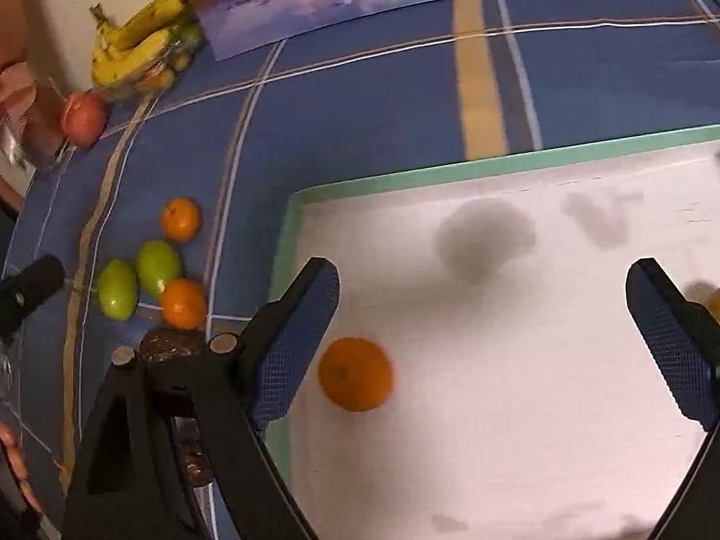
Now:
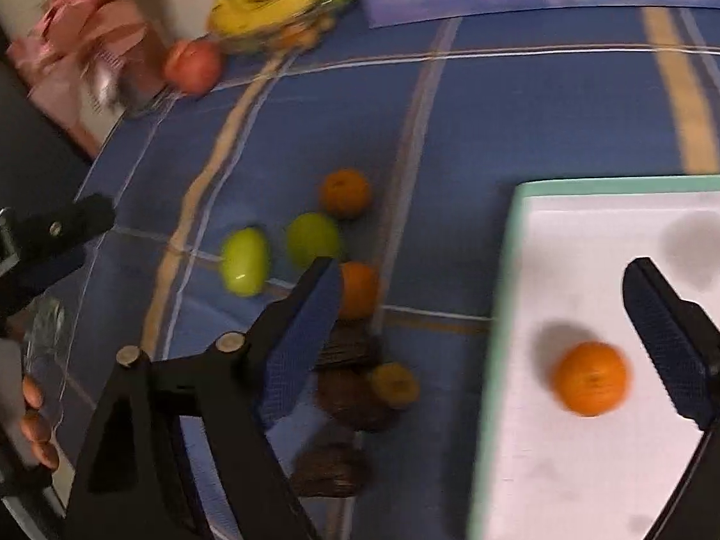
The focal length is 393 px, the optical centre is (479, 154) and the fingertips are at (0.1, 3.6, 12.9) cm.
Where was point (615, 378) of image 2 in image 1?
[375, 374]
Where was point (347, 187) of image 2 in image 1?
[177, 214]
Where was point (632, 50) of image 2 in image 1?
[433, 44]
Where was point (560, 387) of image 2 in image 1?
[323, 383]
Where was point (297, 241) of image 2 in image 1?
[145, 268]
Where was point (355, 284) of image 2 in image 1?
[180, 299]
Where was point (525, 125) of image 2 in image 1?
[320, 136]
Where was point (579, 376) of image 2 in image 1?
[332, 372]
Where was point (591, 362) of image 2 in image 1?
[341, 358]
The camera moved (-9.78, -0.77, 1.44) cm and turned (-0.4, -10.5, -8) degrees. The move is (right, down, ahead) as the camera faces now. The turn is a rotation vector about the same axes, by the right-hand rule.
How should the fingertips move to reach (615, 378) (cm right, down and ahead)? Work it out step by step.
Match in image 1: (375, 374)
Lens distortion: too large to triangulate
Estimated depth ≈ 14.9 cm
Right of the camera ≈ 6.1 cm
Down from the camera ≈ 10.1 cm
From the fingertips = (right, down, depth) - fingertips = (6.1, 10.1, 14.9) - (0.1, 3.6, 12.9) = (6.0, 6.5, 2.0) cm
Is that point where the fingertips would close? no
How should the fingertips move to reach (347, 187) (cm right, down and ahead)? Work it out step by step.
Match in image 1: (177, 214)
Lens distortion: too large to triangulate
Estimated depth ≈ 25.7 cm
Right of the camera ≈ -9.0 cm
Down from the camera ≈ 2.2 cm
From the fingertips = (right, down, depth) - fingertips = (-9.0, 2.2, 25.7) - (0.1, 3.6, 12.9) = (-9.1, -1.4, 12.8) cm
Is that point where the fingertips would close? no
